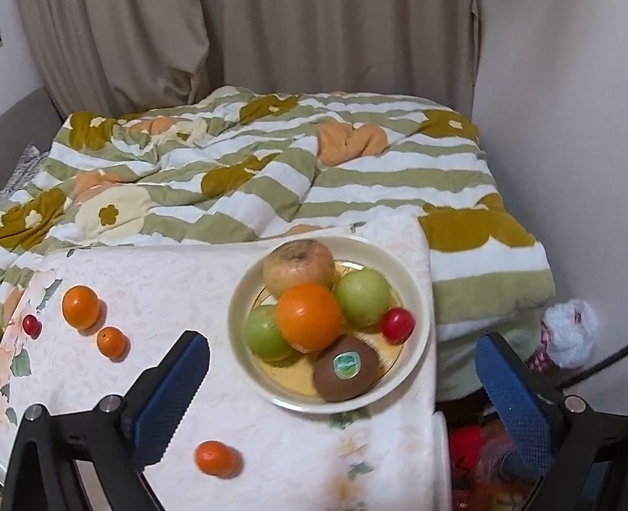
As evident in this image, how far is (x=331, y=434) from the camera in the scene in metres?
0.249

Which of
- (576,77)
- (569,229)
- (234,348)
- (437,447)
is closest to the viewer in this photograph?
(437,447)

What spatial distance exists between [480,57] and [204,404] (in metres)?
1.354

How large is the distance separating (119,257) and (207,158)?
541 mm

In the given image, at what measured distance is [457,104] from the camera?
1.153 m

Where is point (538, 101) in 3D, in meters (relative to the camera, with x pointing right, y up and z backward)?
(0.614, 0.427, -0.641)

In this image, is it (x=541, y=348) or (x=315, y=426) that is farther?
(x=541, y=348)

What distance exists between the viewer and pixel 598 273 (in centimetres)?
48.0

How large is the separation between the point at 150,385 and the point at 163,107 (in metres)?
1.559

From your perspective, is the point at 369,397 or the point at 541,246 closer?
the point at 369,397

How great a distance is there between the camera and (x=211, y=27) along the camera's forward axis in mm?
1035

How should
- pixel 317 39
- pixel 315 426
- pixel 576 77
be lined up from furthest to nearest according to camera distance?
pixel 317 39
pixel 576 77
pixel 315 426

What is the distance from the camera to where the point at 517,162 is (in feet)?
2.714

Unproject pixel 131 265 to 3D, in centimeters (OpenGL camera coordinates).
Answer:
(-26.6, -1.7, -40.8)

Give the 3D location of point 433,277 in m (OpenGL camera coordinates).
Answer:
(0.194, -0.036, -0.491)

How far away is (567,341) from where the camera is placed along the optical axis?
505 mm

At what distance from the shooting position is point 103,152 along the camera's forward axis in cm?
92.1

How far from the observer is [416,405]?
0.246 meters

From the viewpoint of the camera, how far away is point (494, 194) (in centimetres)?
62.4

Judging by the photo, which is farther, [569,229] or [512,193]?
[512,193]

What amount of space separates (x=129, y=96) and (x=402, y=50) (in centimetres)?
126.2

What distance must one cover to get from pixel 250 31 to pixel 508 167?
3.756ft

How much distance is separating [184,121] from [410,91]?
98.6 centimetres
